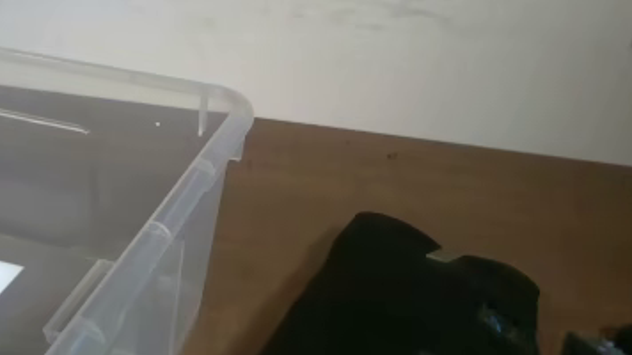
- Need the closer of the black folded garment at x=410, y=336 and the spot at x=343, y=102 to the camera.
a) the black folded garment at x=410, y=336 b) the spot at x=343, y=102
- a) the black folded garment at x=410, y=336
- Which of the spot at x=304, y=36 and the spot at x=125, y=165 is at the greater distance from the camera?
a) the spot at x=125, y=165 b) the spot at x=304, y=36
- b) the spot at x=304, y=36
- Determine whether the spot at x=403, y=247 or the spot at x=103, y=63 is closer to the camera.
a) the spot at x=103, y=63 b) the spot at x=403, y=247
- b) the spot at x=403, y=247
